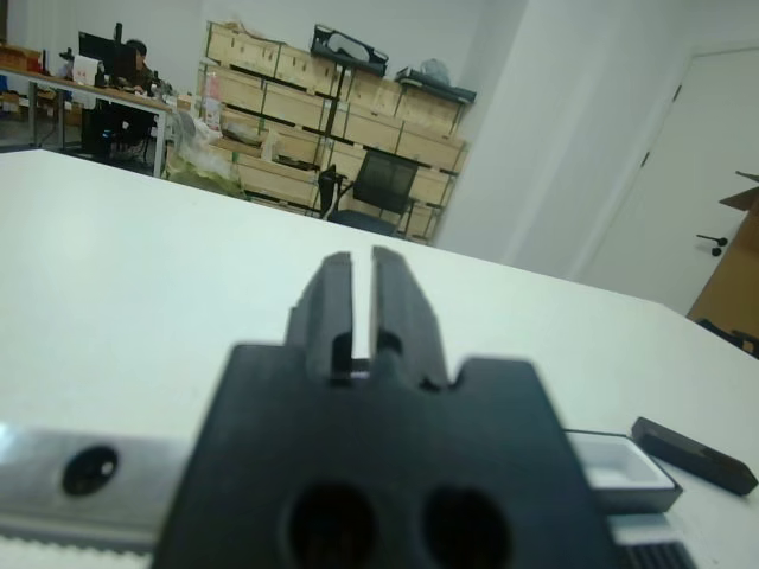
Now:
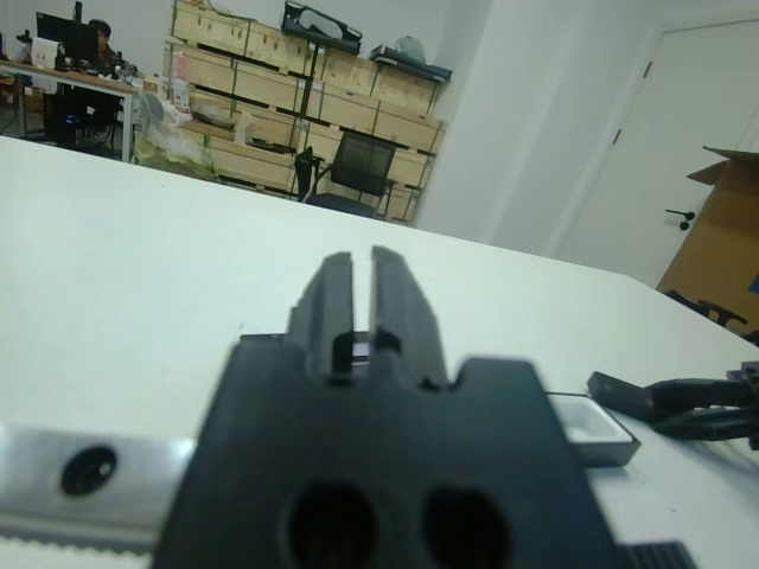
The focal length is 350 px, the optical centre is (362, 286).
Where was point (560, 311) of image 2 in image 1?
[590, 339]
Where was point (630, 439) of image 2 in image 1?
[672, 485]
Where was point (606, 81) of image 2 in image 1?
[634, 104]
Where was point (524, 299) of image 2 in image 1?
[553, 325]
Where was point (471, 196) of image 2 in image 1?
[493, 216]
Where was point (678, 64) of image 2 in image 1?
[709, 88]
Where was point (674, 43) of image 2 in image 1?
[703, 67]
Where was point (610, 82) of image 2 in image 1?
[637, 105]
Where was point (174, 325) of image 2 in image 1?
[200, 342]
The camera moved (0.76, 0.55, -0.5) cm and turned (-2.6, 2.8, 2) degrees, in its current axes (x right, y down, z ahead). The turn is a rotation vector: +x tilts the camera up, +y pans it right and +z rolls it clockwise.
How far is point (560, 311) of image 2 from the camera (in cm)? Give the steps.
In image 1: (590, 339)
Lens distortion: small
With the camera's turn undone = (590, 339) rotated by (2.6, -2.8, -2) degrees = (567, 314)
Disparity in x = 567 - 560 = 7 px, too small to triangulate
Depth ≈ 49.5 cm
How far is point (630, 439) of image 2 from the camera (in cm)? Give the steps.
In image 1: (672, 485)
Lens distortion: too large to triangulate
Depth ≈ 22.6 cm
